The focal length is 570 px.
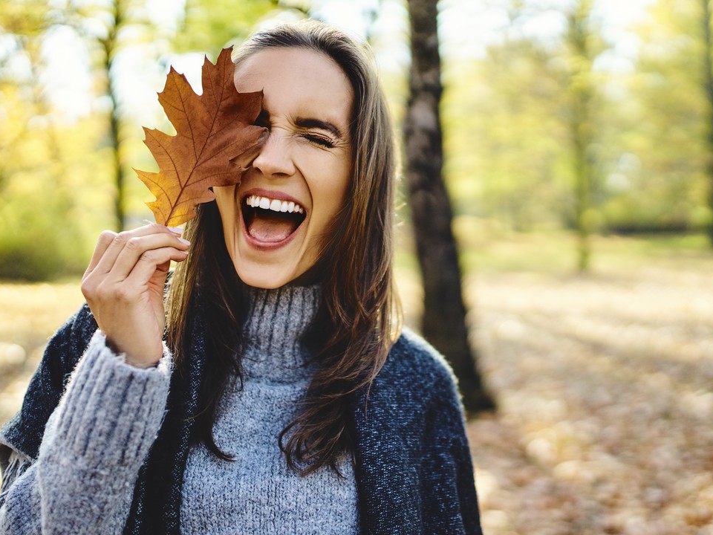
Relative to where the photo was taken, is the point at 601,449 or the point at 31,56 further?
the point at 31,56

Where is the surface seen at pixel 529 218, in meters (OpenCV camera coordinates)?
(11.49, -3.23, 37.73)

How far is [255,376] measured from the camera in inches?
62.4

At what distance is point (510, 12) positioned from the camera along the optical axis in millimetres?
12656

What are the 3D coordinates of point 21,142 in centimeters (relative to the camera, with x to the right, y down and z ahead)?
(-769, -288, 1354)

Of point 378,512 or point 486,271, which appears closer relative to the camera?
point 378,512

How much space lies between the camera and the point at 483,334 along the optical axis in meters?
10.4

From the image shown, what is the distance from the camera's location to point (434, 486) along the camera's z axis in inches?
62.4

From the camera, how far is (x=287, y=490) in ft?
4.58

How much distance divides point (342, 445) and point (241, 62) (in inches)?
39.6

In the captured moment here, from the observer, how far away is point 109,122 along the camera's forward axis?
41.3ft

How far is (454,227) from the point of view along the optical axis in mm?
5463

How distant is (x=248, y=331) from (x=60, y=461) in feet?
1.90

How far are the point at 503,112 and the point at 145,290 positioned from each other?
19.7 m

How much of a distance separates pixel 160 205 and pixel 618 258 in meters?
24.2

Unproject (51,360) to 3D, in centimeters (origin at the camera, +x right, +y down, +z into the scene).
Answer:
(-75, 23, 144)

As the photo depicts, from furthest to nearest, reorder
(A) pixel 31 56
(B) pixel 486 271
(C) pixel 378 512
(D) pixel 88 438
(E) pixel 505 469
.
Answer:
1. (B) pixel 486 271
2. (A) pixel 31 56
3. (E) pixel 505 469
4. (C) pixel 378 512
5. (D) pixel 88 438

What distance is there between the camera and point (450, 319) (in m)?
5.43

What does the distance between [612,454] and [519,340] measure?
15.5 ft

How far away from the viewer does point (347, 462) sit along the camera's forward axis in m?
1.49

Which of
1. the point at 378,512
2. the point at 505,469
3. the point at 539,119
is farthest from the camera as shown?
the point at 539,119

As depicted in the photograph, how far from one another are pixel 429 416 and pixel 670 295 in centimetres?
1365

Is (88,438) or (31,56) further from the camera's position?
(31,56)
